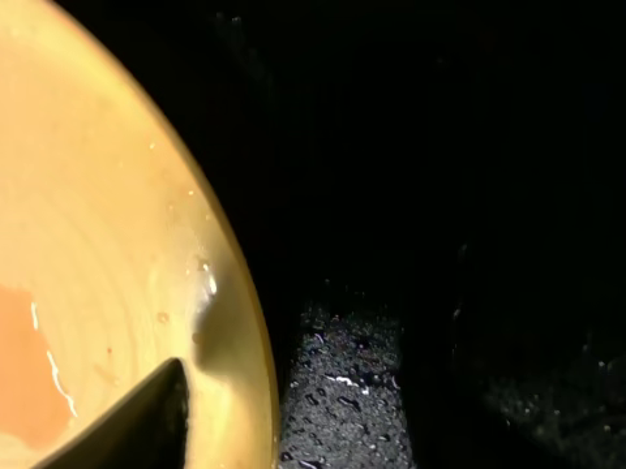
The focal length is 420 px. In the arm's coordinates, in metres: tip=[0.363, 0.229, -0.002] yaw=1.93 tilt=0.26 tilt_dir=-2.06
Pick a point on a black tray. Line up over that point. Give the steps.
Black tray: pixel (498, 196)
Where the gripper would land: (288, 376)
Offset right in the picture ≈ 0.041 m
Offset up in the picture ≈ 0.043 m
Picture right, in the arm's axes = (cos(yaw), sin(yaw)) = (cos(1.93), sin(1.93)) = (-0.352, 0.936)
Picture up, in the arm's axes = (-sin(yaw), cos(yaw)) = (-0.936, -0.352)
Move = offset right · picture right + offset up · picture up = 0.041 · (-0.352, 0.936) + 0.043 · (-0.936, -0.352) = (-0.055, 0.023) m
Goal = tip + move = (0.363, 0.229) + (-0.055, 0.023) = (0.308, 0.252) m
Distance to move = √((-0.055)² + 0.023²) = 0.060 m
Lined up before the move (within 0.02 m)? 0.060 ≥ 0.02, so no
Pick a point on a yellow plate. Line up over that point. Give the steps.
Yellow plate: pixel (3, 196)
Where the gripper would land: (288, 376)
Offset right in the picture ≈ -0.070 m
Offset up in the picture ≈ 0.040 m
Picture right, in the arm's axes = (cos(yaw), sin(yaw)) = (cos(1.93), sin(1.93)) = (-0.352, 0.936)
Picture up, in the arm's axes = (-sin(yaw), cos(yaw)) = (-0.936, -0.352)
Move = offset right · picture right + offset up · picture up = -0.070 · (-0.352, 0.936) + 0.040 · (-0.936, -0.352) = (-0.013, -0.080) m
Goal = tip + move = (0.363, 0.229) + (-0.013, -0.080) = (0.350, 0.149) m
Distance to move = √((-0.013)² + (-0.080)²) = 0.081 m
Lined up before the move (within 0.02 m)? 0.081 ≥ 0.02, so no
